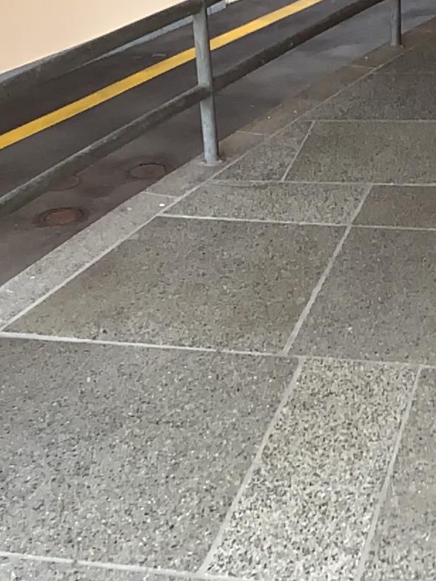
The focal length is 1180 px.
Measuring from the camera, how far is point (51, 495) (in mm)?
2057

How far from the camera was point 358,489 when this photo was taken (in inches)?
78.5

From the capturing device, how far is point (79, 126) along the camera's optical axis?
9.43 ft

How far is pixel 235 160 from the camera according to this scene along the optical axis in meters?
3.48

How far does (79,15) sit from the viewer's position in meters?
2.84

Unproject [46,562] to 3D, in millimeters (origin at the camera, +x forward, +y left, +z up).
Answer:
(1895, 269, -428)

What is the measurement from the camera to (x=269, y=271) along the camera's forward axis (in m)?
2.79

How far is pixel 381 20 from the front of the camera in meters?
4.52

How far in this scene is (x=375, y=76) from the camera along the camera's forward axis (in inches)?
162

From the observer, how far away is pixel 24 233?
2.71 m

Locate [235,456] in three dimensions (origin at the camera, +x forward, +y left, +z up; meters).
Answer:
(2.12, -0.03, -0.30)
